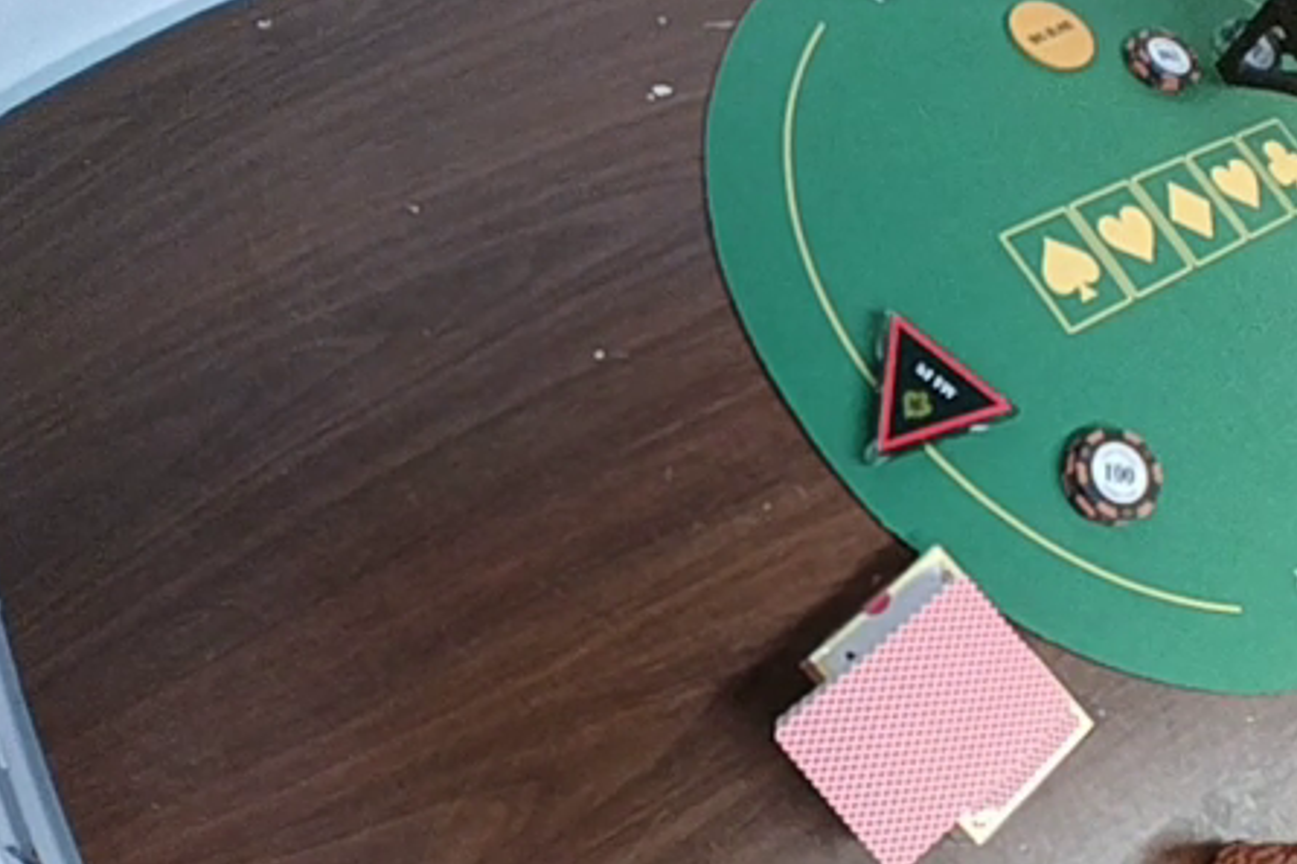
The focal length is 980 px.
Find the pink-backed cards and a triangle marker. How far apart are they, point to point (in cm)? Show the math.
Pink-backed cards: pixel (932, 725), depth: about 32.4 cm
Triangle marker: pixel (934, 385), depth: about 38.6 cm
Offset across the image: about 12.4 cm
Depth offset = 38.6 - 32.4 = 6.2 cm
Total distance = sqrt(offset across the image^2 + depth offset^2) = sqrt(12.4^2 + 6.2^2) = 13.9 cm
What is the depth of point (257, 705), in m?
0.323
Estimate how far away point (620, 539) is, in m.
0.362
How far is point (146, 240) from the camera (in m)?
0.366
